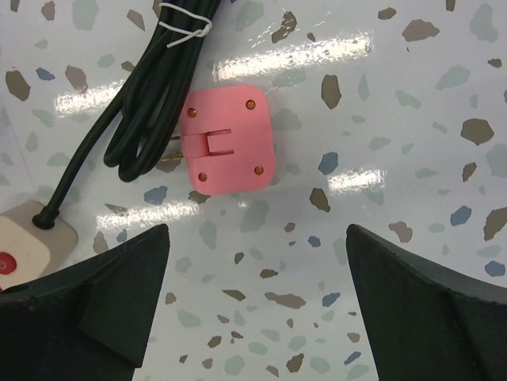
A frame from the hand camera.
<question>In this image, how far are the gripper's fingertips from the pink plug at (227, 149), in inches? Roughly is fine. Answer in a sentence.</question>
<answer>The pink plug at (227, 149) sits 3 in from the gripper's fingertips.</answer>
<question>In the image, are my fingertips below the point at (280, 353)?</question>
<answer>No.</answer>
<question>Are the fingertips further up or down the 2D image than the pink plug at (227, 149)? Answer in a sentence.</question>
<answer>In the 2D image, the fingertips appear further down.</answer>
